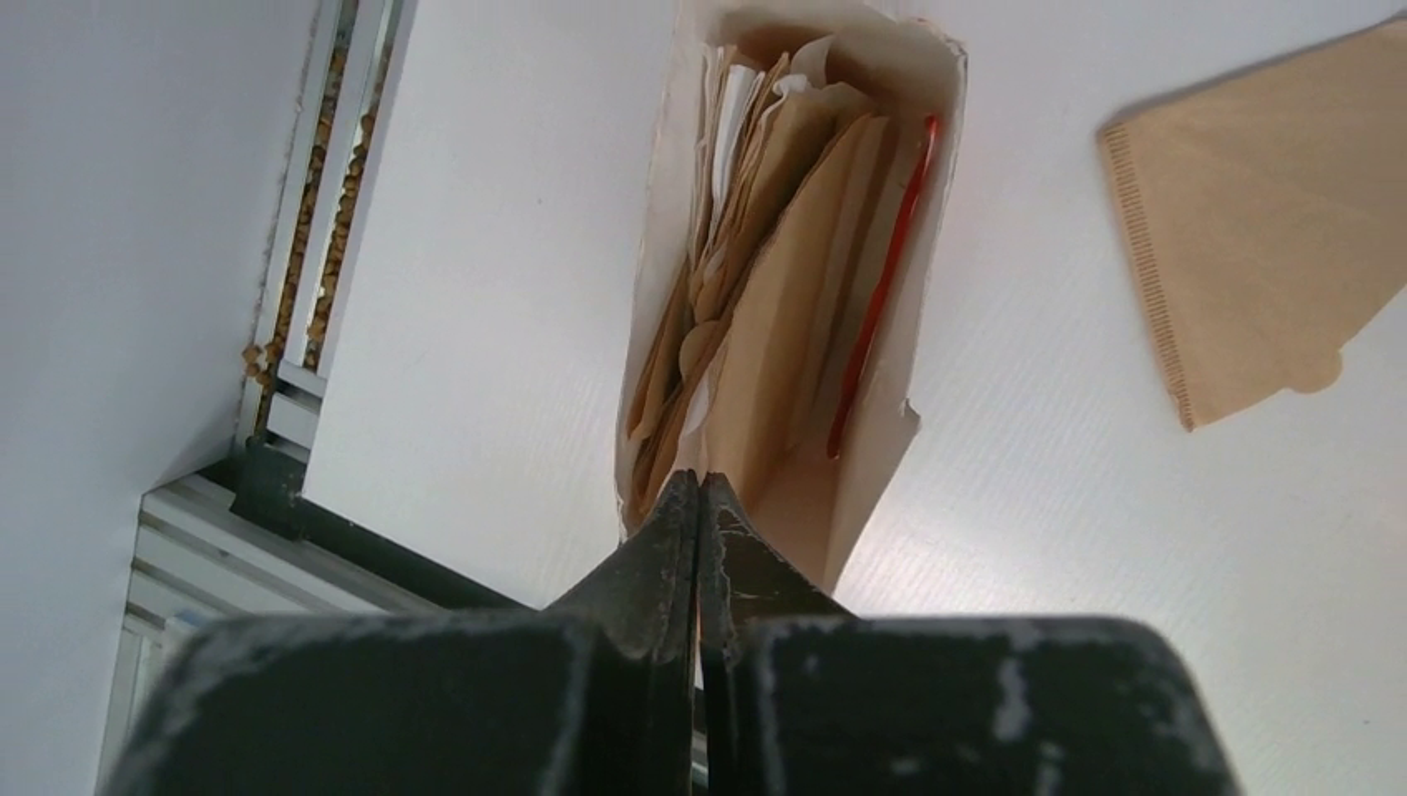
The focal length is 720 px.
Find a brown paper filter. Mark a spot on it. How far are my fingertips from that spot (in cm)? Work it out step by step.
Where the fingertips would meet: at (699, 486), depth ≈ 14.9 cm
Brown paper filter: at (1258, 166), depth ≈ 23.2 cm
Forward = object depth − fingertip depth = 23.2 − 14.9 = 8.3 cm
Right of the fingertips ≈ 18.3 cm
Down from the fingertips ≈ -9.5 cm
Straight-line distance = √(forward² + right² + down²) = √(8.3² + 18.3² + (-9.5)²) = 22.2 cm
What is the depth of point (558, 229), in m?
0.28
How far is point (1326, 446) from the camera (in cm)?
25.3
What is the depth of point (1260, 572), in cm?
27.0
